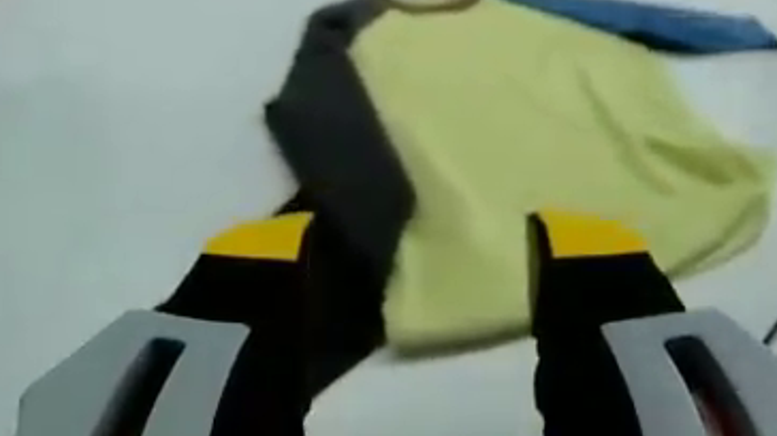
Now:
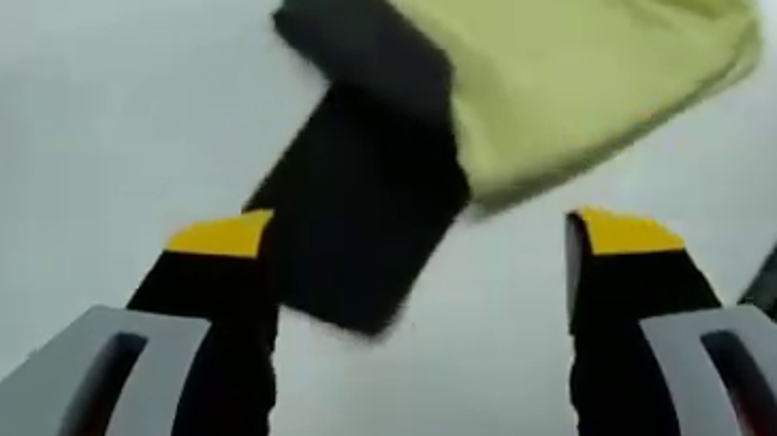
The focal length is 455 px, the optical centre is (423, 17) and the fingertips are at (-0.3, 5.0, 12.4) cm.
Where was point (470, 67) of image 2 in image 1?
[435, 206]
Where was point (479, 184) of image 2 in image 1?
[400, 334]
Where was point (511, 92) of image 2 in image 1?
[470, 242]
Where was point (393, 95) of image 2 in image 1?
[349, 220]
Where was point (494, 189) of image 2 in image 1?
[412, 339]
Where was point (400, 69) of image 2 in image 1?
[363, 194]
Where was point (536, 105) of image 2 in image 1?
[493, 260]
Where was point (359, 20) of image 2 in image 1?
[344, 130]
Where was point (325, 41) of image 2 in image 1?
[305, 144]
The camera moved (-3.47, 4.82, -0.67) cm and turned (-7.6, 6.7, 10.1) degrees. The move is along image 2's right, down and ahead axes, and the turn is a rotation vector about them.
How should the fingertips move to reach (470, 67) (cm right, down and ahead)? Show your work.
Same point in image 1: (435, 206)
Lens distortion: too large to triangulate
Estimated depth ≈ 27.8 cm
Right of the camera = (x − centre x) × depth ÷ focal length = (470 − 423) × 27.8 ÷ 455 = 2.9 cm
Down from the camera = (y − centre y) × depth ÷ focal length = (67 − 17) × 27.8 ÷ 455 = 3.1 cm
From the fingertips = (right, down, depth) − fingertips = (2.9, 3.1, 27.8) − (-0.3, 5.0, 12.4) = (3.2, -1.9, 15.4) cm
Between the fingers? no
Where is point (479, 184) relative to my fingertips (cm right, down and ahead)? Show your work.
Same point in image 1: (400, 334)
Lens distortion: significant, but it mostly cancels in the depth
Corrected for the turn = (400, 334) rotated by (7.6, -6.7, -10.1) degrees = (397, 257)
Parallax in x = 397 − 479 = -82 px
Pixels from centre = 397 − 423 = -26 px
Depth = (focal length × move right − pixels from centre × move ahead) ÷ parallax = (455 × (-3.47) − (-26) × (-0.67)) ÷ (-82) = (-1578.85 − 17.42) ÷ (-82) = -1596.27 ÷ (-82) = 19.5 cm
Right of the camera ≈ 2.5 cm
Down from the camera ≈ 7.5 cm
From the fingertips = (right, down, depth) − fingertips = (2.5, 7.5, 19.5) − (-0.3, 5.0, 12.4) = (2.8, 2.5, 7.1) cm
Between the fingers? no
